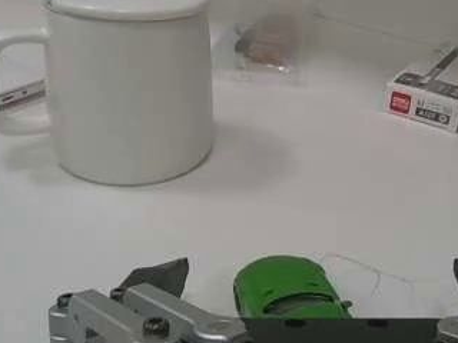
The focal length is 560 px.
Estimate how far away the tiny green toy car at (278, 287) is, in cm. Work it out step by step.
Physical span ~ 3.9 cm
Opposite edges: (234, 287), (334, 287)
Span in the image = 334 - 234 = 100 px
Distance = focal length * physical span / span in the image = 560 * 3.9 / 100 = 21.8 cm
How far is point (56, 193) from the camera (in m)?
0.289
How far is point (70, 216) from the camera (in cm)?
27.4
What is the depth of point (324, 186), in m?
0.318
